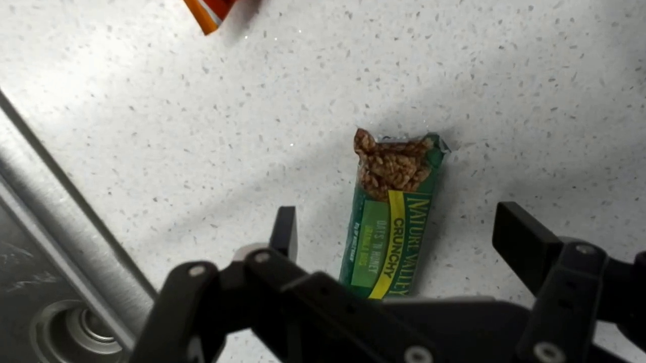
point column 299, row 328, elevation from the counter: 126 millimeters.
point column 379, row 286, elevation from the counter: 23 millimeters.
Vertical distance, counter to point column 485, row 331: 131 millimeters.
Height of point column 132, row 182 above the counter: 0 millimeters.
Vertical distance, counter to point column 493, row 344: 135 millimeters.
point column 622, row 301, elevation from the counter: 108 millimeters.
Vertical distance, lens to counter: 203 millimeters.
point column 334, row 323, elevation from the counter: 136 millimeters.
